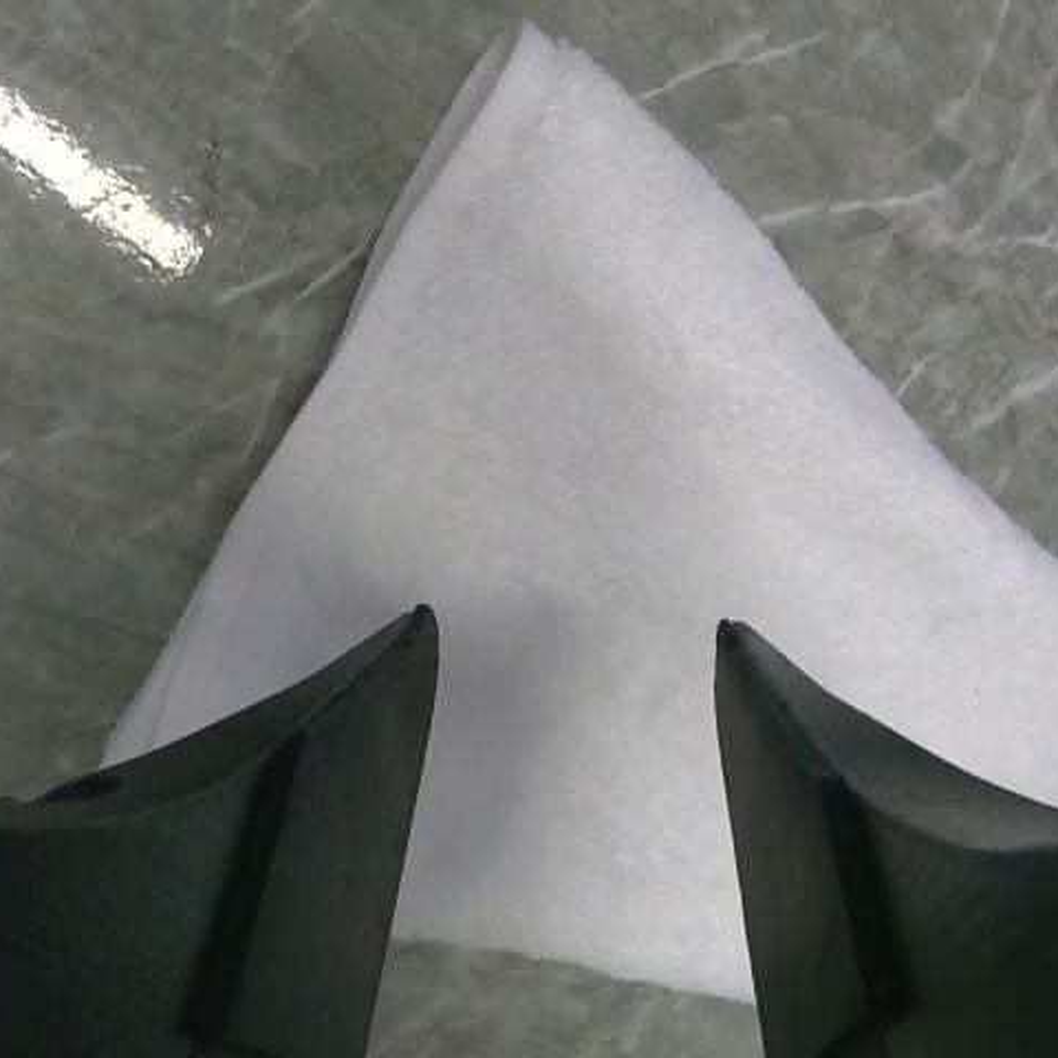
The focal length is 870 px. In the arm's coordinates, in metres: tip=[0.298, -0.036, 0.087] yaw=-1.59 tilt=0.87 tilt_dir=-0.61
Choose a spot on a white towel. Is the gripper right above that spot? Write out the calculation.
White towel: pixel (589, 435)
Going straight down, the gripper lands at: (442, 569)
Gap right in the image ≈ 0.033 m
Gap up in the image ≈ 0.030 m
Image right, in the arm's axes = (cos(yaw), sin(yaw)) = (cos(-1.59), sin(-1.59)) = (-0.019, -1.000)
Image up, in the arm's axes = (-sin(yaw), cos(yaw)) = (1.000, -0.019)
Move = gap right × image right + gap up × image up = 0.033 × (-0.019, -1.000) + 0.030 × (1.000, -0.019) = (0.029, -0.034) m
Target = tip + move = (0.298, -0.036) + (0.029, -0.034) = (0.327, -0.070) m
Distance to move = √(0.029² + (-0.034)²) = 0.045 m
Lined up (within 0.02 m)? 0.045 ≥ 0.02, so no
